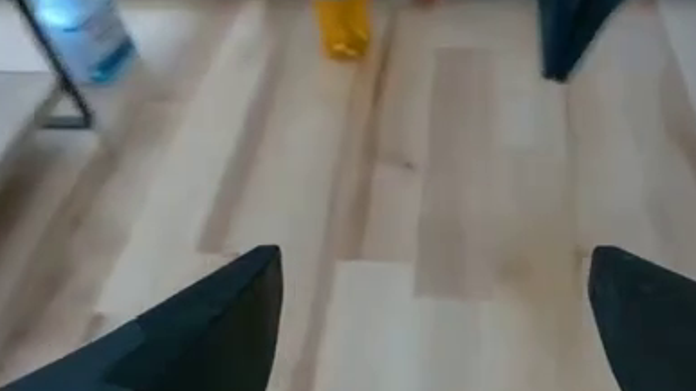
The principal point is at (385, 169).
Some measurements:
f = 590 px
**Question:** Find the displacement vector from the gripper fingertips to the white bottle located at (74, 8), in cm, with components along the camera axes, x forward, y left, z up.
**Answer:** (30.0, 22.9, 13.3)

